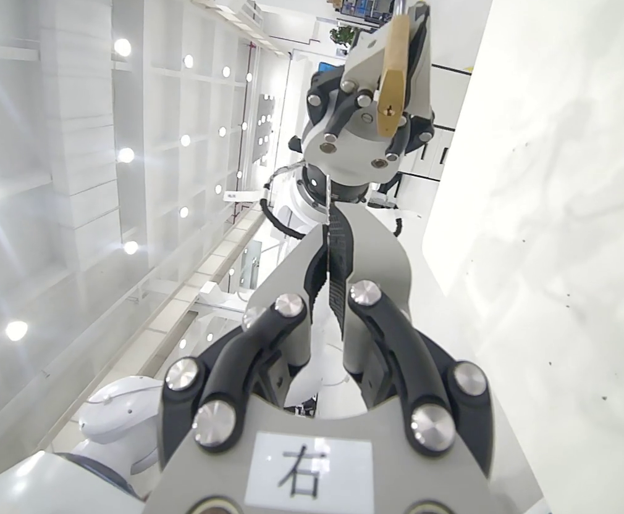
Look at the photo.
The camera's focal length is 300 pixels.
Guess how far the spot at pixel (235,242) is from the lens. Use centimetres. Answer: about 568.7cm
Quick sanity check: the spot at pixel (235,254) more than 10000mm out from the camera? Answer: no
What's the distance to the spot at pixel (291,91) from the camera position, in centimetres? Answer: about 522.8cm
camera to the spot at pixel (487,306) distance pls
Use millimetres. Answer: about 366mm
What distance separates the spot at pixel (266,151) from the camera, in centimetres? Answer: about 556.5cm
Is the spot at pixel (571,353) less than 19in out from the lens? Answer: yes
